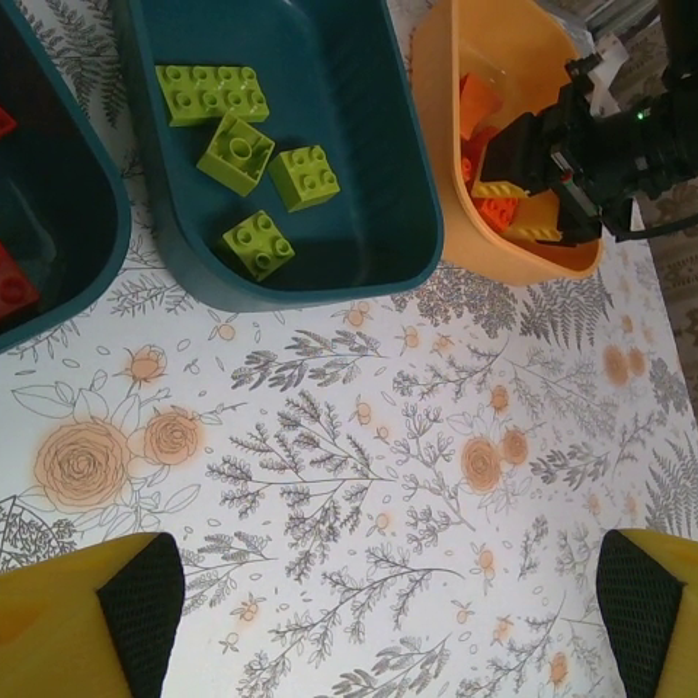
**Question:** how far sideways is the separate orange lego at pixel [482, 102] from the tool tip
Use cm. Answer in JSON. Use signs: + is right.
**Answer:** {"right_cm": 8.0}

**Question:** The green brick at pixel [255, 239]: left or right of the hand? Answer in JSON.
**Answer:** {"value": "left"}

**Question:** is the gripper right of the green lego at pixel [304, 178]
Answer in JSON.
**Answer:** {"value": true}

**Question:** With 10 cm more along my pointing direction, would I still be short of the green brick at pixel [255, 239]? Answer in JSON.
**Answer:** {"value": true}

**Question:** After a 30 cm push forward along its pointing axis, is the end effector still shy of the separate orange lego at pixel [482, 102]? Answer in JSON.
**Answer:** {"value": true}

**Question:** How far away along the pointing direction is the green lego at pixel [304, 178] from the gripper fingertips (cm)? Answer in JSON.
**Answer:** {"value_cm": 28.2}

